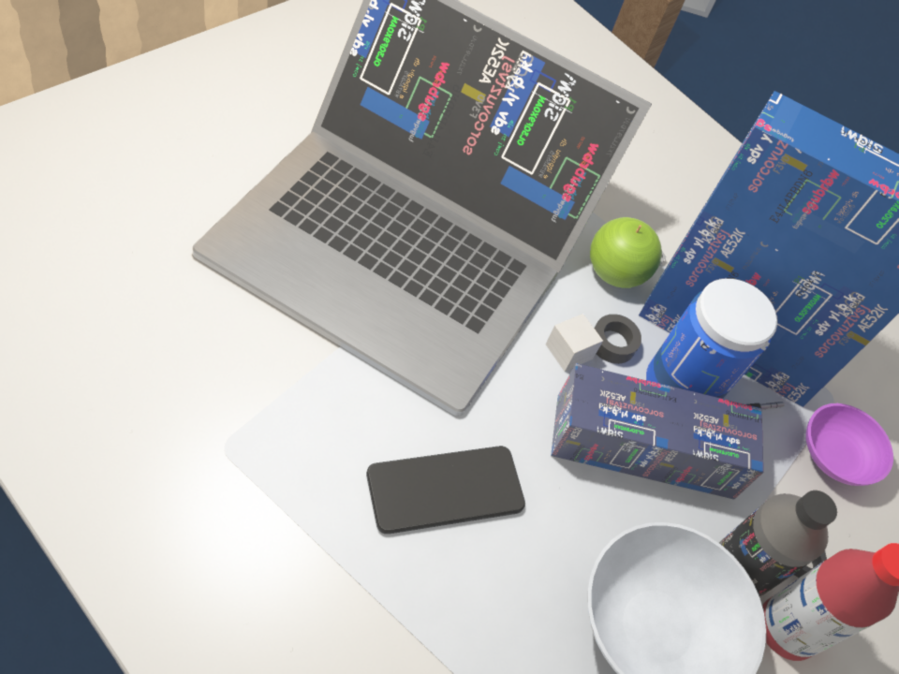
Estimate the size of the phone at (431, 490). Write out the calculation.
Real size ≈ 14.2 cm
Edges: (371, 500), (518, 476)
Apparent size = √((518 − 371)² + (500 − 476)²) = 149 px
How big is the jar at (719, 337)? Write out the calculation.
Real size ≈ 11.8 cm
Edges: (684, 389), (754, 288)
Apparent size = √((754 − 684)² + (389 − 288)²) = 123 px
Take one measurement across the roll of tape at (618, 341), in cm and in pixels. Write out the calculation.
Real size ≈ 5.5 cm
Edges: (616, 314), (620, 364)
Apparent size = √((620 − 616)² + (364 − 314)²) = 50 px
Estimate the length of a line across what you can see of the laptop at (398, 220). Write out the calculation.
Real size ≈ 37.5 cm
Edges: (327, 338), (514, 31)
Apparent size = √((514 − 327)² + (338 − 31)²) = 359 px
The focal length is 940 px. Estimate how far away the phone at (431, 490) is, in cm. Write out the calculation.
Depth = focal length × real size / apparent size = 940 × 14.2 / 149 = 89.6 cm
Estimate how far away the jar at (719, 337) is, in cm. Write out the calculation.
Depth = focal length × real size / apparent size = 940 × 11.8 / 123 = 90.2 cm
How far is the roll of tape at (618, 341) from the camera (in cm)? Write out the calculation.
Depth = focal length × real size / apparent size = 940 × 5.5 / 50 = 103.4 cm
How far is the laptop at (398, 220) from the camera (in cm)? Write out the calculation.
Depth = focal length × real size / apparent size = 940 × 37.5 / 359 = 98.2 cm
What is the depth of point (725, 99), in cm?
247.9
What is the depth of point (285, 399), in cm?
89.9
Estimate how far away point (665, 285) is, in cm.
98.0
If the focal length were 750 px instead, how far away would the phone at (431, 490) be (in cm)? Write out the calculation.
Depth = focal length × real size / apparent size = 750 × 14.2 / 149 = 71.5 cm
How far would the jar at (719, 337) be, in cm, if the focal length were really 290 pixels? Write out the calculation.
Depth = focal length × real size / apparent size = 290 × 11.8 / 123 = 27.8 cm
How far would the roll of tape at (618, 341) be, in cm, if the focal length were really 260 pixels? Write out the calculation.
Depth = focal length × real size / apparent size = 260 × 5.5 / 50 = 28.6 cm
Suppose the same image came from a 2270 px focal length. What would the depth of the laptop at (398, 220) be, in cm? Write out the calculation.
Depth = focal length × real size / apparent size = 2270 × 37.5 / 359 = 237.1 cm
